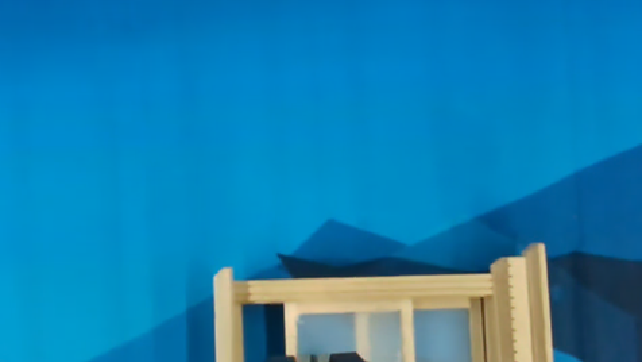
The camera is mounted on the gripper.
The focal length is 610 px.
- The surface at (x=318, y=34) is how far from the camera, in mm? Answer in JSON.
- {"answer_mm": 292}
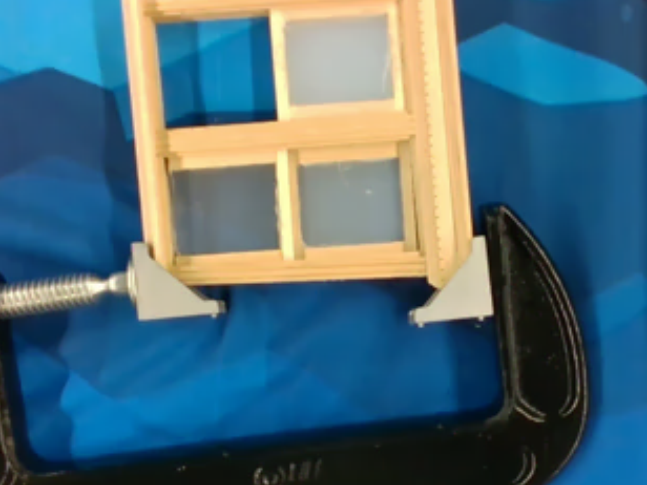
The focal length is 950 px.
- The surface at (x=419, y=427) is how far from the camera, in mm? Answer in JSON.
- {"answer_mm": 433}
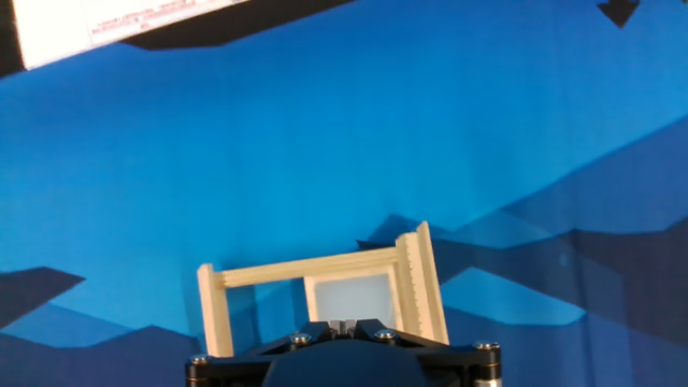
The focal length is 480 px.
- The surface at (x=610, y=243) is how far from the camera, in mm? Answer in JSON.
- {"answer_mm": 313}
